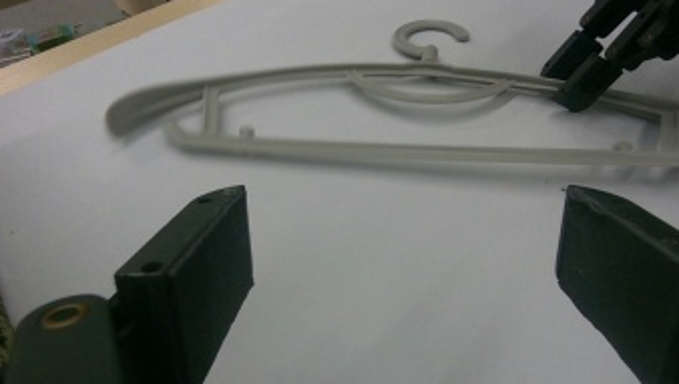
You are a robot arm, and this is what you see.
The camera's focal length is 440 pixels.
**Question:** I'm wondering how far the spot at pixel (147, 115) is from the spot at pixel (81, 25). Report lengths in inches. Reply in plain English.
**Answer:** The estimated distance from the spot at pixel (147, 115) to the spot at pixel (81, 25) is 72.8 in.

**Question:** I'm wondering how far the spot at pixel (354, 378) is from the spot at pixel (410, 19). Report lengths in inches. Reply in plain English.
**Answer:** The estimated distance from the spot at pixel (354, 378) to the spot at pixel (410, 19) is 12.8 in.

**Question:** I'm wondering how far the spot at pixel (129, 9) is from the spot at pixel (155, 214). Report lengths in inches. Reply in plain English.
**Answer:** The estimated distance from the spot at pixel (129, 9) to the spot at pixel (155, 214) is 77.2 in.

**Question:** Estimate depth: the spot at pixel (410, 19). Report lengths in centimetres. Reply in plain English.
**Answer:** The spot at pixel (410, 19) lies at roughly 39.7 cm from the camera.

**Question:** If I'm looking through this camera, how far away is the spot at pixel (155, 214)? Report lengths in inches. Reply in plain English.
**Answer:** The z-distance from the camera to the spot at pixel (155, 214) is 10.2 in.

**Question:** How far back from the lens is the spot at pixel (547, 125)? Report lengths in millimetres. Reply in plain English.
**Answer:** The camera sees the spot at pixel (547, 125) at a depth of 281 mm.

